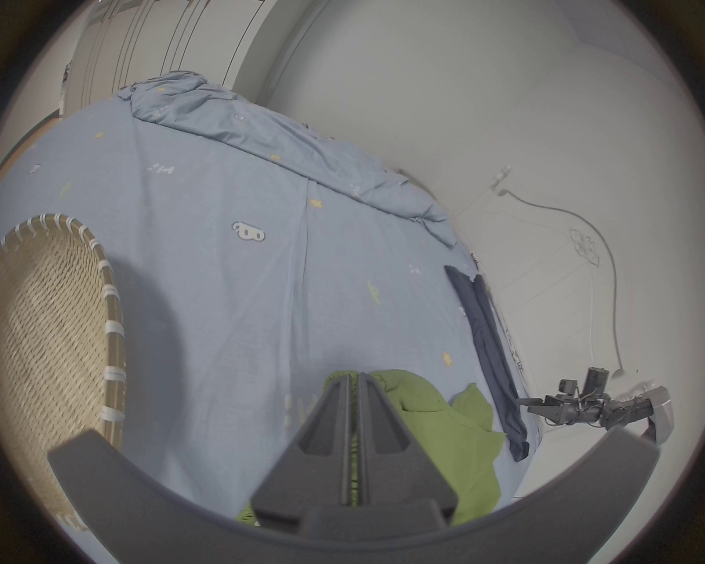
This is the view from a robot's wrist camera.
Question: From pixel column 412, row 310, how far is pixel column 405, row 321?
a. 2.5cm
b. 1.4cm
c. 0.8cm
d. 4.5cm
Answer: d

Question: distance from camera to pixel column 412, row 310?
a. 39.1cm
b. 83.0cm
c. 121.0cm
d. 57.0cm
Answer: a

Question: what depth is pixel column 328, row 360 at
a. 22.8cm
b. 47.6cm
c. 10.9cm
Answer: a

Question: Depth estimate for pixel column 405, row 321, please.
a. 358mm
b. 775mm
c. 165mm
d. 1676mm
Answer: a

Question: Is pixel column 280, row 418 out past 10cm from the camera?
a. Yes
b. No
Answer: a

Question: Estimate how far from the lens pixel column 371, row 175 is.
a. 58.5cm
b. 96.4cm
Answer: a

